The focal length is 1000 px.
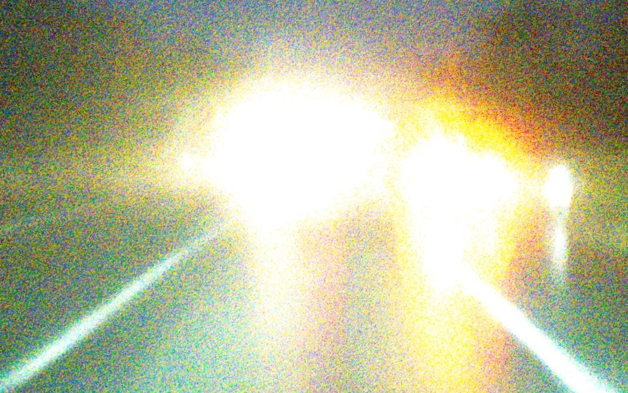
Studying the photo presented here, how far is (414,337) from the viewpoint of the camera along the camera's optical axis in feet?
27.3

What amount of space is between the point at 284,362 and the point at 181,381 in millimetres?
907

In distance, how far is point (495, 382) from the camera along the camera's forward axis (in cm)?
674

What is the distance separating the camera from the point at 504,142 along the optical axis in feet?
81.0

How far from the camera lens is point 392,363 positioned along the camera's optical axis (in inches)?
292

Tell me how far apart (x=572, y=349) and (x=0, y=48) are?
4504 centimetres

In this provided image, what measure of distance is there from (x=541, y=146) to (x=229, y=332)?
64.7ft

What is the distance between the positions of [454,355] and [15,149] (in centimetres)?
4127

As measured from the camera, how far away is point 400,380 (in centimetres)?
678

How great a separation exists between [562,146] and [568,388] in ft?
67.7

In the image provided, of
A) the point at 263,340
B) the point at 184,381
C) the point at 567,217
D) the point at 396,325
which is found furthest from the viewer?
the point at 567,217

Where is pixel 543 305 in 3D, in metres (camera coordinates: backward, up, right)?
(-9.76, -1.02, 2.26)

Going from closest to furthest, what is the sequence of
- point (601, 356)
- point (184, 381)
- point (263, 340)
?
point (184, 381) → point (601, 356) → point (263, 340)

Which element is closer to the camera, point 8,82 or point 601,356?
point 601,356

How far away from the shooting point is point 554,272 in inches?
1053

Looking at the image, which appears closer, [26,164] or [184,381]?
[184,381]

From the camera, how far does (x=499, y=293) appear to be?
1073 centimetres

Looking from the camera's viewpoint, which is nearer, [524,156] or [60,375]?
[60,375]

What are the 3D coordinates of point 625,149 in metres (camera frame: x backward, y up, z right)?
(-36.39, 1.65, 11.59)

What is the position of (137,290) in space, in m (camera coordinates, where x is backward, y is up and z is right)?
(-10.77, -0.95, -1.86)

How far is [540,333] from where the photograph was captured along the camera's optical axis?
28.0 feet

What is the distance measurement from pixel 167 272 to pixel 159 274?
416 mm

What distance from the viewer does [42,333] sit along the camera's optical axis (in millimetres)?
8239
